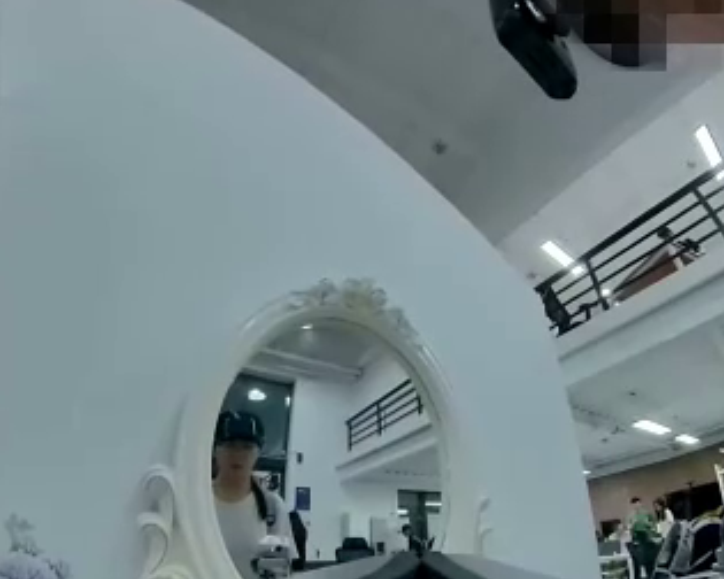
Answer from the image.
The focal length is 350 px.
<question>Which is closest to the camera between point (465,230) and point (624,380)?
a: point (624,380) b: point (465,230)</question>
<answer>b</answer>
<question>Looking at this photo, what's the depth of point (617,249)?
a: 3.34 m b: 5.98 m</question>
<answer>a</answer>
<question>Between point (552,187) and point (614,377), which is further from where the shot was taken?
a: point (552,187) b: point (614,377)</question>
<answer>a</answer>
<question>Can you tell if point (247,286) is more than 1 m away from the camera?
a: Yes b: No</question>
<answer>b</answer>
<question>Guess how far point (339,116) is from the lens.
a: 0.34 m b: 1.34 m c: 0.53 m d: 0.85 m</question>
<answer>b</answer>
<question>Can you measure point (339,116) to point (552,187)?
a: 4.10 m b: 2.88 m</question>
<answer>a</answer>
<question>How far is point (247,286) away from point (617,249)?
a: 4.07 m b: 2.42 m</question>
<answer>a</answer>
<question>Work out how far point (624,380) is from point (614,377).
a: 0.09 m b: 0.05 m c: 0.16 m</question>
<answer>c</answer>
